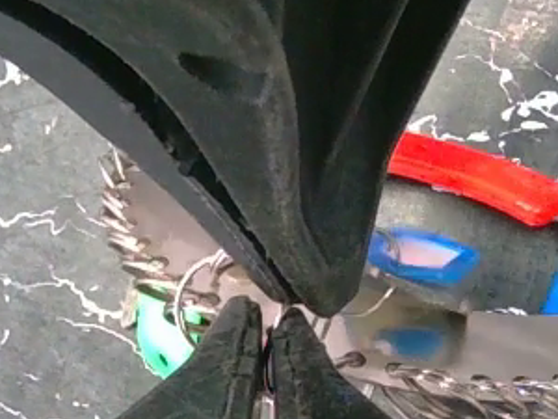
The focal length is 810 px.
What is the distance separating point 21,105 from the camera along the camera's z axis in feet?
0.937

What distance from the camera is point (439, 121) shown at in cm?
22.7

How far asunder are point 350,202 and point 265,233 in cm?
2.2

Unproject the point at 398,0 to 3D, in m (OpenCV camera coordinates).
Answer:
(0.015, -0.026, 0.101)

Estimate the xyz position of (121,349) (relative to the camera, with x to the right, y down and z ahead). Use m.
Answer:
(-0.049, 0.044, 0.253)

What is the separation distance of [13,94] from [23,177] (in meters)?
0.032

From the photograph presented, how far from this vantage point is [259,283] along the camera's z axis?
5.22 inches

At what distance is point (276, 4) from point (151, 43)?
0.037 ft

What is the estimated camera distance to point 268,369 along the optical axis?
0.128 meters

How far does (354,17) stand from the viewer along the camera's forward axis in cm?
10.4

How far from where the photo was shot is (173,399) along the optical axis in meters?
0.094

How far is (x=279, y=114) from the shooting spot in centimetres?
8.0

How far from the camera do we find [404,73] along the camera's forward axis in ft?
0.407

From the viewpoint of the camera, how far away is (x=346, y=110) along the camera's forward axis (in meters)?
0.108

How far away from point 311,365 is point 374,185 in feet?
0.127

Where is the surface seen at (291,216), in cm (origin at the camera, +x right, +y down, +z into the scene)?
(0.2, 0.1, 10.5)
